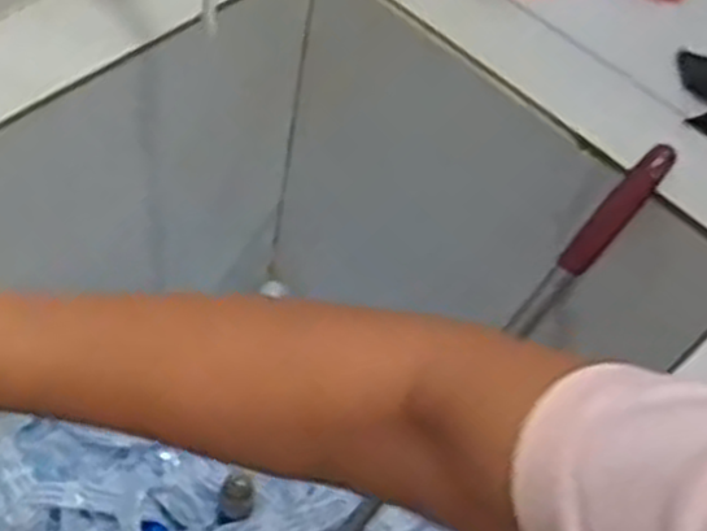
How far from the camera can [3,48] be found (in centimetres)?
69.2

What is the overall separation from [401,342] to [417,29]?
0.47 meters

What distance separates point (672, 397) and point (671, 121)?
457mm

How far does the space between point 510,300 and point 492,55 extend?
11.16 inches

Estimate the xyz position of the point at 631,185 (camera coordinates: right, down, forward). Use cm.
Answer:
(17.9, -5.4, 69.7)

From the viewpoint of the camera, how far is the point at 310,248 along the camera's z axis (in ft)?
3.49

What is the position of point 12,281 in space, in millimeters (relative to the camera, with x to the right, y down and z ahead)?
(-380, 18, 1098)

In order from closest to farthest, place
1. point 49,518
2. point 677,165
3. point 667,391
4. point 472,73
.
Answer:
point 667,391
point 677,165
point 472,73
point 49,518

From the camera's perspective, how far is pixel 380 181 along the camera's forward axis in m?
0.95

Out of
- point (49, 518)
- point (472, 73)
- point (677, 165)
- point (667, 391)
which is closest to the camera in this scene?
point (667, 391)

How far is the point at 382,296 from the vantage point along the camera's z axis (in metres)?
1.05

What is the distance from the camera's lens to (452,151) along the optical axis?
862 millimetres

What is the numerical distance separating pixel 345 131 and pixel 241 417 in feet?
1.91

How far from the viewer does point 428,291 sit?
1017 mm

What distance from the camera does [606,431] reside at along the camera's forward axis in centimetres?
29.8

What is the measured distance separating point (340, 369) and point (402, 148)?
554 mm

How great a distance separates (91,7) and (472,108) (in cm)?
30.4

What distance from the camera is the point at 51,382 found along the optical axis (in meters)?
0.39

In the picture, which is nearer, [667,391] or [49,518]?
[667,391]

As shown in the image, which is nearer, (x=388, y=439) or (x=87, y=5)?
(x=388, y=439)

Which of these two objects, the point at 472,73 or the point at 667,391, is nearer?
the point at 667,391

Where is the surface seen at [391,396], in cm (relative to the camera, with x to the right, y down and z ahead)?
(1.2, 4.5, 36.0)

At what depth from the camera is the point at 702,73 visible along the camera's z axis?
2.553ft
